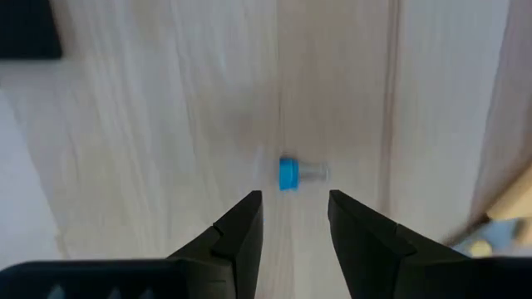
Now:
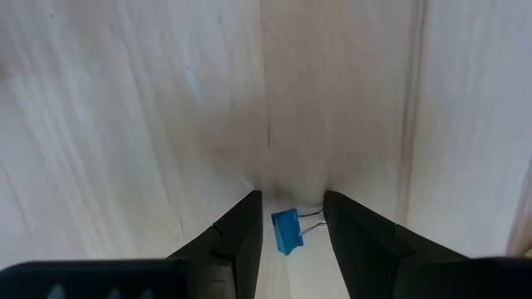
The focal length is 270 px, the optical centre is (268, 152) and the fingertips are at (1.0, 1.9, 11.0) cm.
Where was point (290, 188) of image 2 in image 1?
[296, 154]
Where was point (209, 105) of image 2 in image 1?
[236, 91]
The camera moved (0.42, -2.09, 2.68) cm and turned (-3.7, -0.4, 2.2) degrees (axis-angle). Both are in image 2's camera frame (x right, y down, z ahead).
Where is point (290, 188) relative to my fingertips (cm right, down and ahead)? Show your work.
Match in image 1: (296, 154)
Lens distortion: small
Without the rotation = (296, 154) rotated by (3.7, 0.4, -2.2) degrees = (298, 135)
Shift in y = 135 − 188 = -53 px
Pixels from centre = 135 − 152 = -17 px
Depth = (focal length × move down − pixels from centre × move ahead) / shift = (270 × (-2.09) − (-17) × 2.68) / (-53) = (-564.3 − (-45.56)) / (-53) = -518.74 / (-53) = 9.8 cm
Right of the camera = (x − centre x) × depth / focal length = (290 − 268) × 9.8 / 270 = 0.8 cm
Down from the camera = (y − centre y) × depth / focal length = (188 − 152) × 9.8 / 270 = 1.3 cm
Offset = (right, down, depth) − fingertips = (0.8, 1.3, 9.8) − (1.0, 1.9, 11.0) = (-0.2, -0.6, -1.2) cm
Is that point where the fingertips would close? yes
